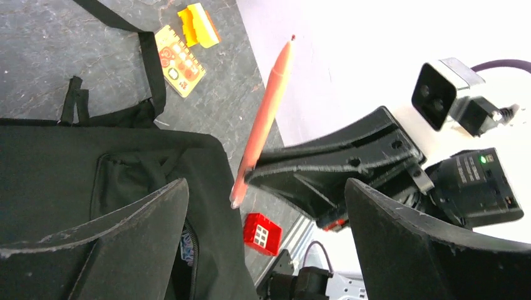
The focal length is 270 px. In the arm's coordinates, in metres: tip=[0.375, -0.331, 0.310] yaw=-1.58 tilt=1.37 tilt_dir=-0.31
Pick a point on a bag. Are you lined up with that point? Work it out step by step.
Bag: pixel (113, 181)
Where the gripper would land if lowered straight down: (57, 216)
Offset right in the image ≈ 0.001 m
Offset up in the image ≈ 0.025 m
Image right, in the arm's axes = (cos(yaw), sin(yaw)) = (cos(-1.58), sin(-1.58)) = (-0.009, -1.000)
Image up, in the arm's axes = (-sin(yaw), cos(yaw)) = (1.000, -0.009)
Move = offset right × image right + offset up × image up = 0.001 × (-0.009, -1.000) + 0.025 × (1.000, -0.009) = (0.025, -0.001) m
Target = tip + move = (0.375, -0.331) + (0.025, -0.001) = (0.400, -0.332) m
Length of the move = √(0.025² + (-0.001)²) = 0.025 m
Lined up (within 0.02 m)? 0.025 ≥ 0.02, so no
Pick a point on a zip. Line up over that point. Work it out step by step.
Zip: pixel (196, 252)
Where the gripper would land if lowered straight down: (57, 216)
Offset right in the image ≈ 0.079 m
Offset up in the image ≈ -0.040 m
Image right, in the arm's axes = (cos(yaw), sin(yaw)) = (cos(-1.58), sin(-1.58)) = (-0.009, -1.000)
Image up, in the arm's axes = (-sin(yaw), cos(yaw)) = (1.000, -0.009)
Move = offset right × image right + offset up × image up = 0.079 × (-0.009, -1.000) + (-0.040) × (1.000, -0.009) = (-0.041, -0.079) m
Target = tip + move = (0.375, -0.331) + (-0.041, -0.079) = (0.334, -0.410) m
Length of the move = √((-0.041)² + (-0.079)²) = 0.089 m
Already lined up (within 0.02 m)? 0.089 ≥ 0.02, so no
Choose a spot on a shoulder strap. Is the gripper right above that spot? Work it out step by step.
Shoulder strap: pixel (109, 18)
Where the gripper would land if lowered straight down: (57, 216)
Offset right in the image ≈ 0.001 m
Offset up in the image ≈ 0.283 m
Image right, in the arm's axes = (cos(yaw), sin(yaw)) = (cos(-1.58), sin(-1.58)) = (-0.009, -1.000)
Image up, in the arm's axes = (-sin(yaw), cos(yaw)) = (1.000, -0.009)
Move = offset right × image right + offset up × image up = 0.001 × (-0.009, -1.000) + 0.283 × (1.000, -0.009) = (0.283, -0.004) m
Target = tip + move = (0.375, -0.331) + (0.283, -0.004) = (0.658, -0.335) m
Length of the move = √(0.283² + (-0.004)²) = 0.283 m
Lined up (within 0.02 m)? 0.283 ≥ 0.02, so no
